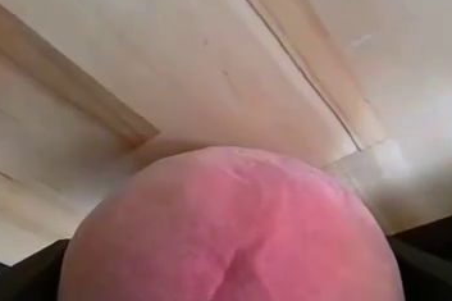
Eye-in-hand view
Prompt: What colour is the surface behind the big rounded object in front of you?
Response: It is a pale, light-wood beige.

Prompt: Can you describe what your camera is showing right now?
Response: A large rounded pink object, which looks like a peach, fills the lower part of the view, with dark gripper parts at the lower edges and a pale wooden surface behind it.

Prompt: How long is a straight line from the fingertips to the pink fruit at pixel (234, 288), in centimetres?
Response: Distance is 3.7 cm.

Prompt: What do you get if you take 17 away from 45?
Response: You get 28.

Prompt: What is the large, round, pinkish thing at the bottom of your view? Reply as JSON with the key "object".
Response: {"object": "a rounded pink object that looks like a peach"}

